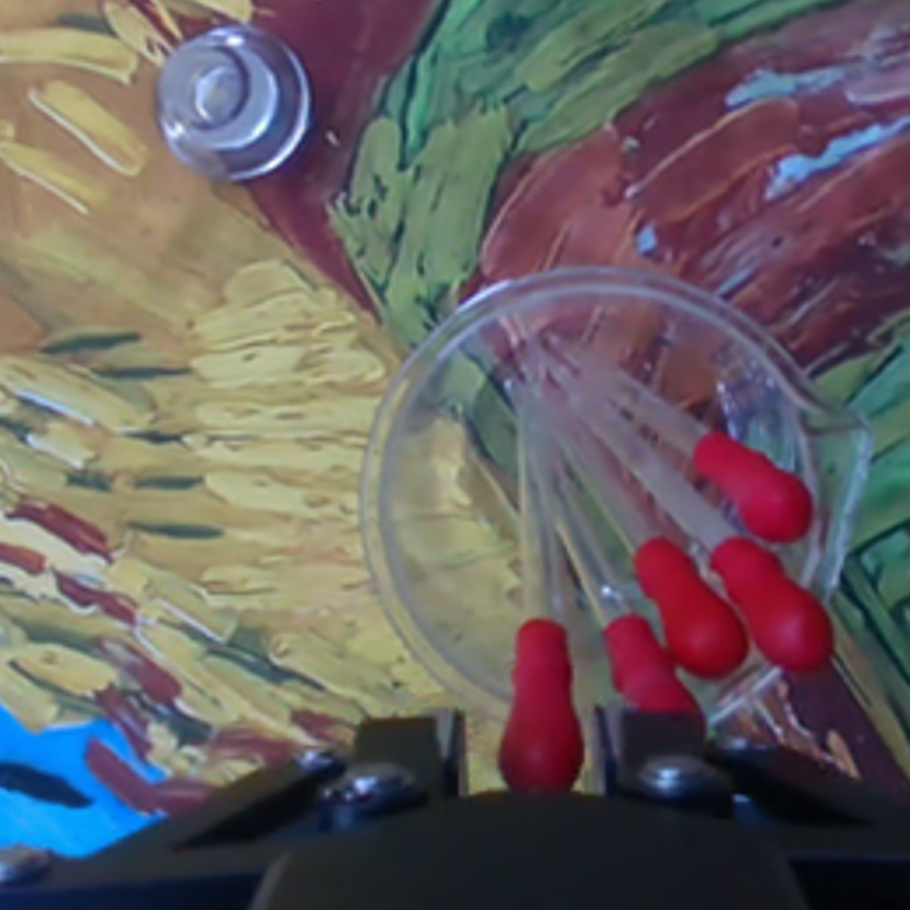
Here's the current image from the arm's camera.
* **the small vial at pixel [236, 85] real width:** 3.7 centimetres
